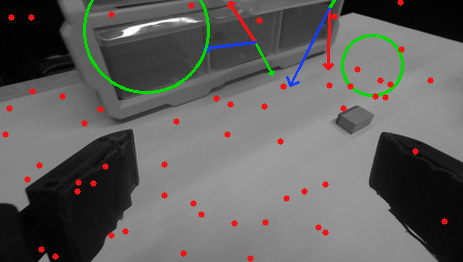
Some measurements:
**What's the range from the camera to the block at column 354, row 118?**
10.7 in.

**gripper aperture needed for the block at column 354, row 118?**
1.1 in.

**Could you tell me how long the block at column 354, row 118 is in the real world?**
1.6 in.

